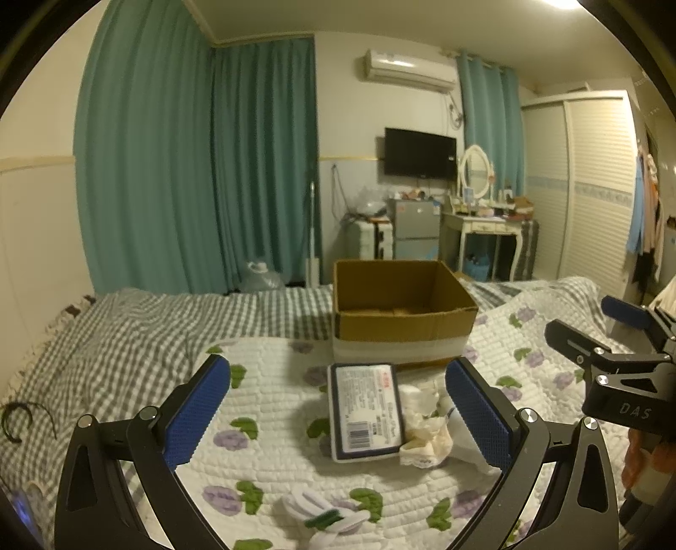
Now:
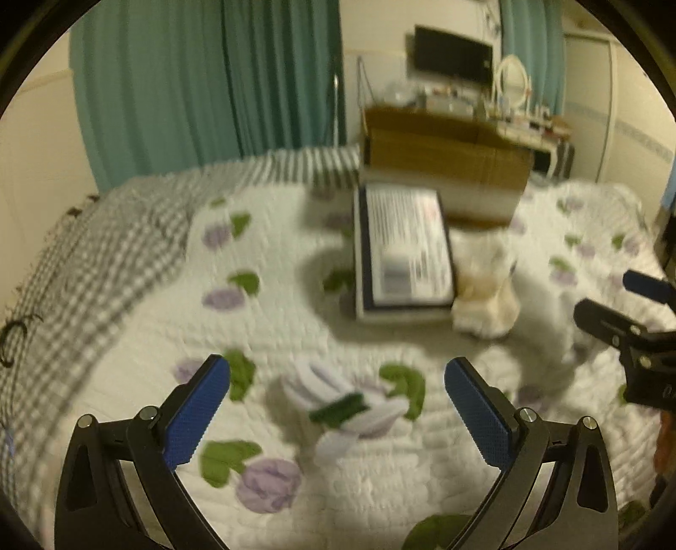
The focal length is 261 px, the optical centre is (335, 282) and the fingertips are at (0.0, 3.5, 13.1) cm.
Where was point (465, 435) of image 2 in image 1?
[416, 527]
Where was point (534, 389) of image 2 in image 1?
[473, 492]
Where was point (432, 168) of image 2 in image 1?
[389, 335]
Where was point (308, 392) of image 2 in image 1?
[301, 509]
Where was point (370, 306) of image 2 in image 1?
[341, 454]
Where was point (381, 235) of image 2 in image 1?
[347, 404]
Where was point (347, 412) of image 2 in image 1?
[330, 521]
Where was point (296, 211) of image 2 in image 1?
[282, 365]
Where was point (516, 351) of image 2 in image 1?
[455, 470]
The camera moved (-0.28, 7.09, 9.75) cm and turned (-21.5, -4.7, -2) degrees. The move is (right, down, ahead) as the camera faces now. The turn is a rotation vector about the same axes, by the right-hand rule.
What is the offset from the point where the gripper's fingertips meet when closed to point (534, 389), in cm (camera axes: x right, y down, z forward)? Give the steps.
Match in image 1: (473, 492)
Lens distortion: too large to triangulate
Depth by eye ≈ 16.0 cm
Right of the camera ≈ 17.1 cm
Down from the camera ≈ 9.2 cm
From the fingertips = (right, down, depth) − fingertips = (17.1, 9.2, 16.0) − (0.0, 3.5, 13.1) = (17.1, 5.7, 2.9) cm
Between the fingers? no
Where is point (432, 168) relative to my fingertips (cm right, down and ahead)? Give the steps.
Match in image 1: (389, 335)
Lens distortion: too large to triangulate
Depth by eye ≈ 25.7 cm
Right of the camera ≈ 10.9 cm
Down from the camera ≈ -12.8 cm
From the fingertips = (right, down, depth) − fingertips = (10.9, -12.8, 25.7) − (0.0, 3.5, 13.1) = (10.9, -16.3, 12.6) cm
Between the fingers? no
